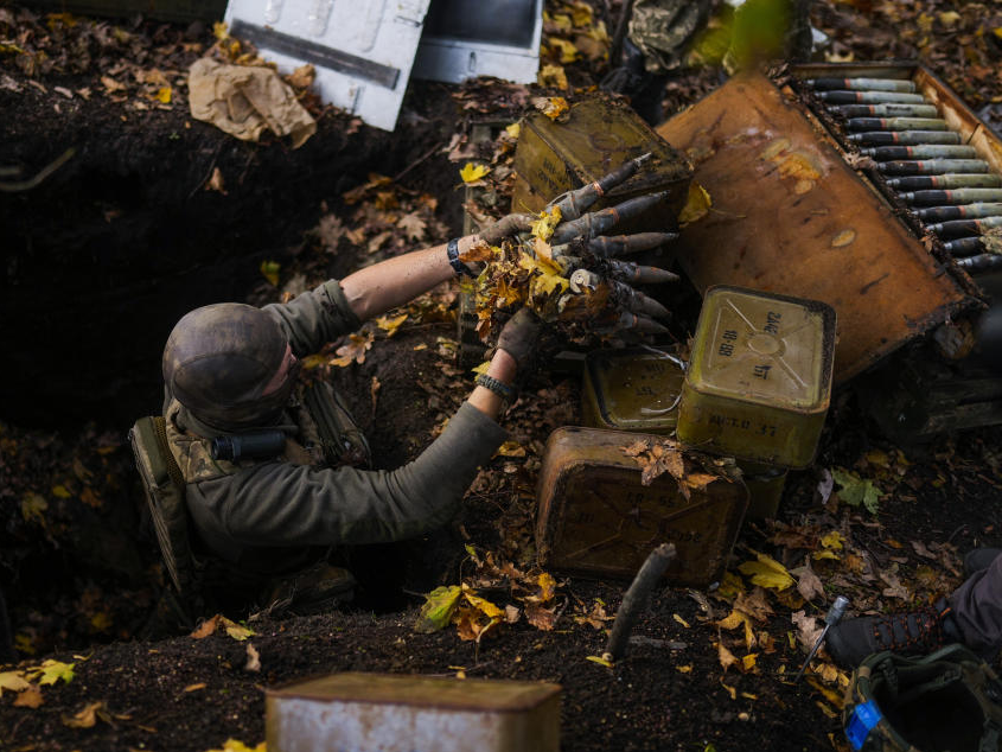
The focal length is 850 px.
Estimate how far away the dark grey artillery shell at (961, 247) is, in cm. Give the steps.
Edge pixels: (946, 250), (983, 243)
Physical span ≈ 20.7 cm
Span in the image = √((983 - 946)² + (250 - 243)²) = 38 px
Depth = focal length · physical span / span in the image = 850 · 20.7 / 38 = 463.0 cm
